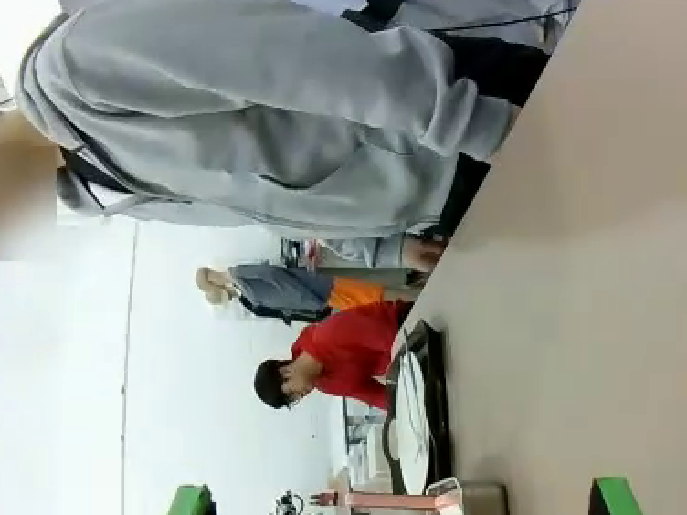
The camera sees the point at column 134, row 506 at a depth of 14.5 ft.
Looking through the camera, the point at column 583, row 50 is about 1.8 ft away.
Relative to the camera, the point at column 282, row 437 sits at a depth of 16.3 ft.
The segment joining the point at column 282, row 437 and the point at column 50, row 333 has a length of 6.6 ft.
The point at column 21, row 419 and the point at column 583, row 50 sit about 16.2 ft from each other.
The point at column 256, row 431 lies at roughly 16.1 ft from the camera.
